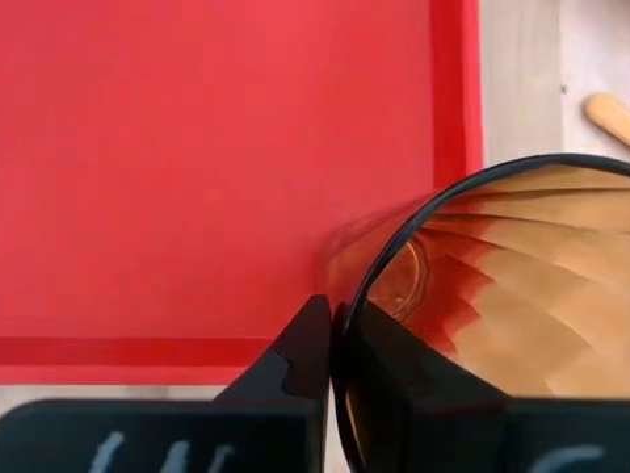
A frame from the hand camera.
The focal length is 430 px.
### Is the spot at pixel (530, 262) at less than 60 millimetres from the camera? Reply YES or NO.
NO.

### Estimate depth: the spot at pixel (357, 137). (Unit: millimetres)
The z-distance from the camera to the spot at pixel (357, 137) is 253 millimetres.

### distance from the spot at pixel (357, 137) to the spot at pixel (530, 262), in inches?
Measured in 3D, the distance from the spot at pixel (357, 137) to the spot at pixel (530, 262) is 5.6 inches.

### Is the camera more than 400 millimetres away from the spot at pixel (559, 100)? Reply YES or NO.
NO.

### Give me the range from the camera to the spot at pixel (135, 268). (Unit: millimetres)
Measured from the camera, the spot at pixel (135, 268) is 236 millimetres away.

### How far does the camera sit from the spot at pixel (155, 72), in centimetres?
From the lens, the spot at pixel (155, 72) is about 24.6 centimetres away.

